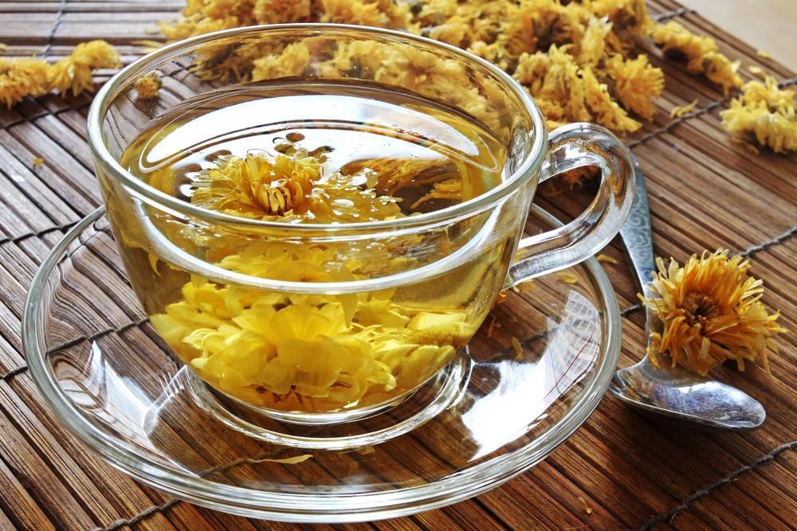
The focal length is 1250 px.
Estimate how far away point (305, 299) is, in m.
0.250
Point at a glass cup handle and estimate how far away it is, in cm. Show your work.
Pixel: (598, 212)
Endpoints: (513, 285), (610, 132)
Size in pixels = √((610 − 513)² + (285 − 132)²) = 181 px
Physical size ≈ 4.2 cm
Depth = focal length × physical size / size in pixels = 1250 × 4.2 / 181 = 29.0 cm
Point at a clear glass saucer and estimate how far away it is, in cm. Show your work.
Pixel: (314, 479)
Endpoints: (37, 384), (591, 408)
Size in pixels = √((591 − 37)² + (408 − 384)²) = 555 px
Physical size ≈ 12.4 cm
Depth = focal length × physical size / size in pixels = 1250 × 12.4 / 555 = 27.9 cm
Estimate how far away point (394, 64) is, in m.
0.307
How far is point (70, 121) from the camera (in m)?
0.412
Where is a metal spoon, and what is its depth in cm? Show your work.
Pixel: (676, 380)
Endpoints: (633, 158), (704, 425)
Size in pixels = √((704 − 633)² + (425 − 158)²) = 276 px
Physical size ≈ 6.9 cm
Depth = focal length × physical size / size in pixels = 1250 × 6.9 / 276 = 31.2 cm
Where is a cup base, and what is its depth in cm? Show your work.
Pixel: (341, 421)
Endpoints: (200, 407), (461, 395)
Size in pixels = √((461 − 200)² + (407 − 395)²) = 261 px
Physical size ≈ 5.9 cm
Depth = focal length × physical size / size in pixels = 1250 × 5.9 / 261 = 28.3 cm
